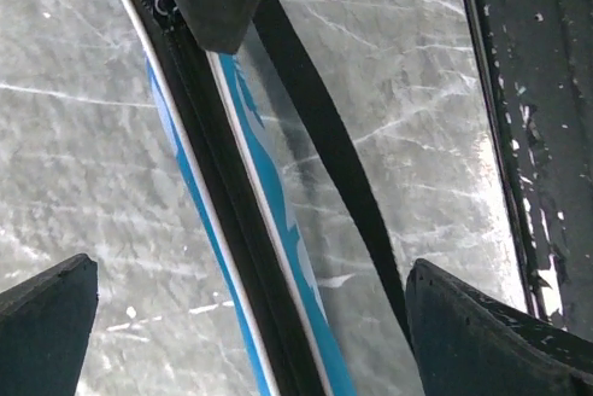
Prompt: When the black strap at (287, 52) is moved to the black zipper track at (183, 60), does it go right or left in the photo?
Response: left

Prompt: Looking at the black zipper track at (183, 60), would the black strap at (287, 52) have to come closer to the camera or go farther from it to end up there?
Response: closer

